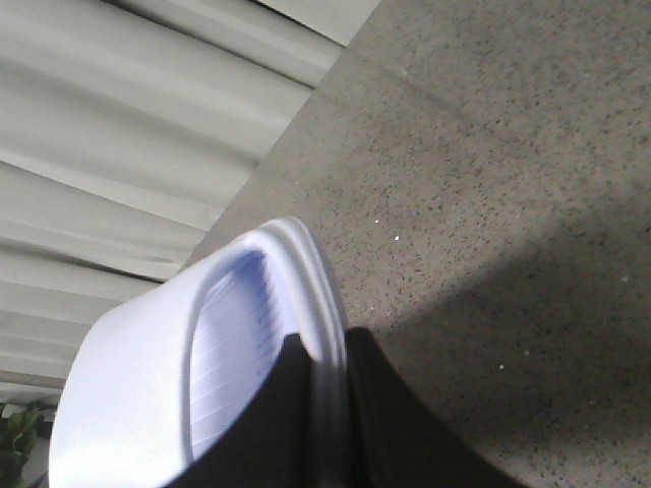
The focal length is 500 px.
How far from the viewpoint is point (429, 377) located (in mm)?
335

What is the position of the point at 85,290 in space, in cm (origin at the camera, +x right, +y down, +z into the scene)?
(-49.6, 11.6, 102.3)

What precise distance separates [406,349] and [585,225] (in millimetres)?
152

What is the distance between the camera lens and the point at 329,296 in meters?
0.113

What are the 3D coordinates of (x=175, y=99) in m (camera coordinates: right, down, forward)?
(-0.209, -0.182, 0.679)

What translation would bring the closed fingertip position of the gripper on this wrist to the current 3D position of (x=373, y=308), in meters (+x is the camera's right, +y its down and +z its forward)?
(0.036, 0.030, 0.292)

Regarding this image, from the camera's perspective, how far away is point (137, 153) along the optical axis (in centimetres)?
73.4

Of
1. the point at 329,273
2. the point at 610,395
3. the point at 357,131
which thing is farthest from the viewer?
the point at 357,131

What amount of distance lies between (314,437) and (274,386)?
0.018 metres

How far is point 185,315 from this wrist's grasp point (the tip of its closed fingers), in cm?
5.4

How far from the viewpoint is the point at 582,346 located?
0.827 feet

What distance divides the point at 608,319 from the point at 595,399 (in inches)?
1.51

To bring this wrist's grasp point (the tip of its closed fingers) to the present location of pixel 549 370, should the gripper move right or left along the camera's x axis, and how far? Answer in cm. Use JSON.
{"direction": "right", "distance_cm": 11.5}

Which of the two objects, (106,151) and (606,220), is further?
(106,151)

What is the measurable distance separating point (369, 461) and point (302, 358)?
33mm

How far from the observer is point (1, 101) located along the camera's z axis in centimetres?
64.8

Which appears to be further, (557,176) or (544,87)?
(544,87)

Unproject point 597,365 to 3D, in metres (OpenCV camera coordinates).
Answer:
(0.130, 0.064, 0.243)

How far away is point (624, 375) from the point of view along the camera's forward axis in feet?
0.759

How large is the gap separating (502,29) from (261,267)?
30.4cm

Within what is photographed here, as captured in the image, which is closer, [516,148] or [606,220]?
[606,220]

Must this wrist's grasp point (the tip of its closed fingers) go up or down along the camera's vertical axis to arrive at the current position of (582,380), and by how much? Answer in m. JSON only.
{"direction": "down", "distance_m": 0.041}

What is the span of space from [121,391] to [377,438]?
0.107m

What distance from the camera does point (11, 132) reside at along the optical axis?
675 mm

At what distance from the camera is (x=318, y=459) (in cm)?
6.7

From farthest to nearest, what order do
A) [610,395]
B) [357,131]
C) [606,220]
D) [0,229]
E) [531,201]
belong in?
[0,229] > [357,131] > [531,201] > [606,220] > [610,395]

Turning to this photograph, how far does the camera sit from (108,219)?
85.0 centimetres
